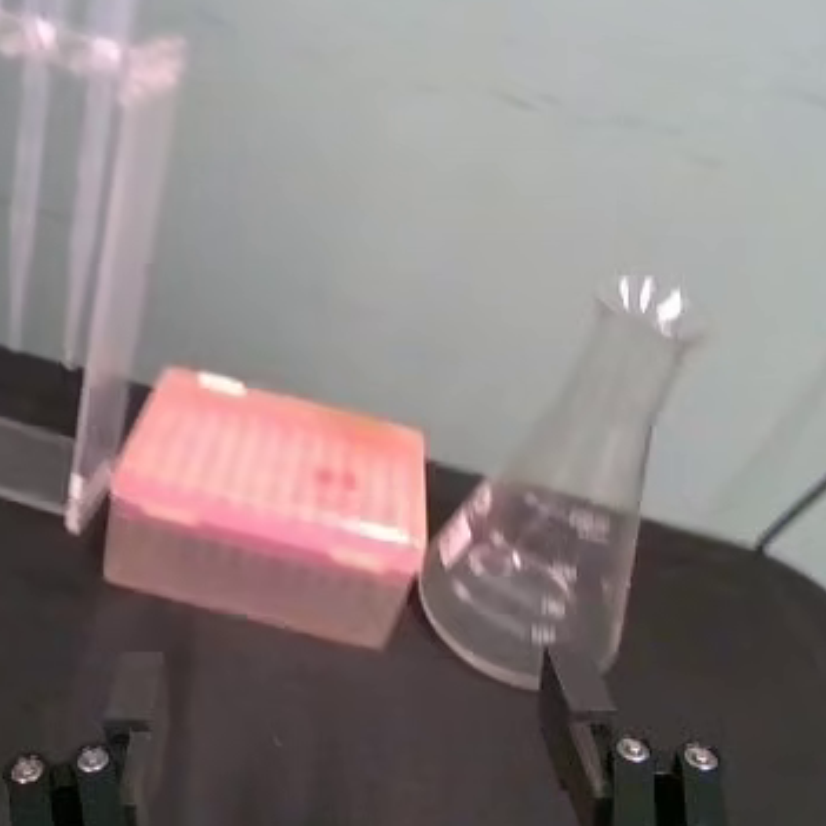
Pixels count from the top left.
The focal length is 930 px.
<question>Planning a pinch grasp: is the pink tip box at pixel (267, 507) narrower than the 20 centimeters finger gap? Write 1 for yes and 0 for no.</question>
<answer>1</answer>
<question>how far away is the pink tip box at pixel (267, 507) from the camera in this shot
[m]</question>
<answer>0.331 meters</answer>
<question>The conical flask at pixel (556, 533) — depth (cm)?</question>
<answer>33.2 centimeters</answer>
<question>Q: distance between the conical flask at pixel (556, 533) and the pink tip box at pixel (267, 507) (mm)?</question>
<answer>104 millimeters</answer>
